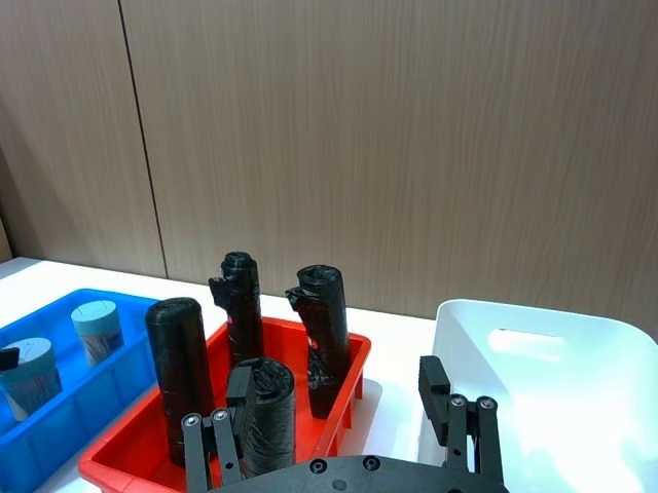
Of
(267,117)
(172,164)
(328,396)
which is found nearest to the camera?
(328,396)

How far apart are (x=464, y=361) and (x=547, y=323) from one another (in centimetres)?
9.8

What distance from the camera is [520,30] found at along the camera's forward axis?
463 millimetres

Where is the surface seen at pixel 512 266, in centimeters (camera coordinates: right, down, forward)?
(26.0, 2.7, 56.5)

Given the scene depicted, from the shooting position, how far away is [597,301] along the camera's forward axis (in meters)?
0.548

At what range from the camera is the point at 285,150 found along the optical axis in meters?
0.602

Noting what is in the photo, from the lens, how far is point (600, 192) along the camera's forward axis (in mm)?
499

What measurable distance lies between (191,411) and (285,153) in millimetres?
383

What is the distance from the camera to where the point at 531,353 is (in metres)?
0.438

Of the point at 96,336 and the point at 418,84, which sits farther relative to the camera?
the point at 418,84

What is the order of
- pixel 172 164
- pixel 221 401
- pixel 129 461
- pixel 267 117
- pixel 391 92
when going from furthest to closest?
pixel 172 164 > pixel 267 117 > pixel 391 92 > pixel 221 401 > pixel 129 461

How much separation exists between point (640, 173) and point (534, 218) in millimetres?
124

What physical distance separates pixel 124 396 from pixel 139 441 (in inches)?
4.54

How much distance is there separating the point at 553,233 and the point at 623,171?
0.106m

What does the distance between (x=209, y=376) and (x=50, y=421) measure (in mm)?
147

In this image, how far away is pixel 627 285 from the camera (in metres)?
0.529

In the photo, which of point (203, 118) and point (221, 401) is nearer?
point (221, 401)

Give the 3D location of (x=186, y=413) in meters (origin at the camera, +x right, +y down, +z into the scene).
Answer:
(-0.123, 0.146, 0.351)

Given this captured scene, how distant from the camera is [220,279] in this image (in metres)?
0.434

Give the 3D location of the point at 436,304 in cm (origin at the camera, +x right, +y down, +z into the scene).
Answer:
(16.8, 8.8, 62.1)

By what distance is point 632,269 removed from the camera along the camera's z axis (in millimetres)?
520

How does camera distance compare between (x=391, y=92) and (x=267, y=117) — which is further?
(x=267, y=117)

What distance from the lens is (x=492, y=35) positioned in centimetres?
47.3
